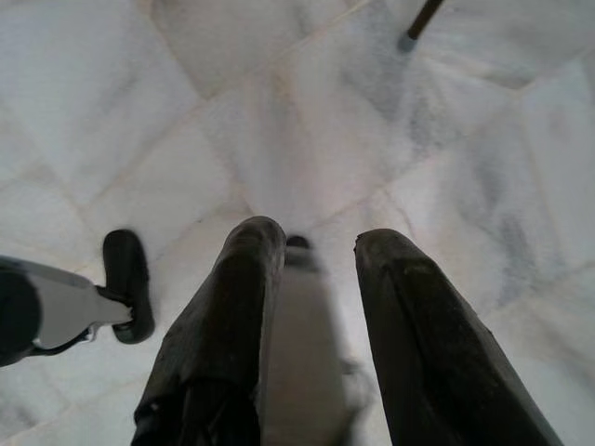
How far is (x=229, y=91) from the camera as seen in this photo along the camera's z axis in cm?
63.1

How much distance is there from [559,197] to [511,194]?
0.081 m

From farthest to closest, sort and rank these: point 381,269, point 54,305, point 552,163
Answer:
point 552,163
point 54,305
point 381,269

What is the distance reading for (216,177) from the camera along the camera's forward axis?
63.9 cm

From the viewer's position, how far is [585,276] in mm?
636

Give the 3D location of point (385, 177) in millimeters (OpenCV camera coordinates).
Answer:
(156, -72, 631)

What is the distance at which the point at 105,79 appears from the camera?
63.7 cm

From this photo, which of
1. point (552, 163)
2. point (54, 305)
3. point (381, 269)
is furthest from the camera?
point (552, 163)

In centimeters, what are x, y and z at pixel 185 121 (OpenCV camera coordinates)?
(-18.4, -16.8, 63.6)

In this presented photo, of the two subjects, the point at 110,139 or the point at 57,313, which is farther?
the point at 110,139

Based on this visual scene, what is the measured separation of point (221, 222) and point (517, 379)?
0.607 m

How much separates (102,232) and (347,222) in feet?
1.393

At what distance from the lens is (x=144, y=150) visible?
64.1 centimetres

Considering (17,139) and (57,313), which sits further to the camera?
(17,139)

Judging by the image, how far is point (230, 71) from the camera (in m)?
0.629

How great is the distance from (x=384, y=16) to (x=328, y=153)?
0.246 meters

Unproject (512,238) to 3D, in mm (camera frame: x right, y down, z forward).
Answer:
(377, 32, 636)

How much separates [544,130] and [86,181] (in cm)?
78.7

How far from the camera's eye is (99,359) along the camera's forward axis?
26.19 inches

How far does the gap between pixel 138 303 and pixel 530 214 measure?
2.234 feet

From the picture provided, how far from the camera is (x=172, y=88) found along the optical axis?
0.634 metres

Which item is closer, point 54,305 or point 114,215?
point 54,305

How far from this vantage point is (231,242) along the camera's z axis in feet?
0.292
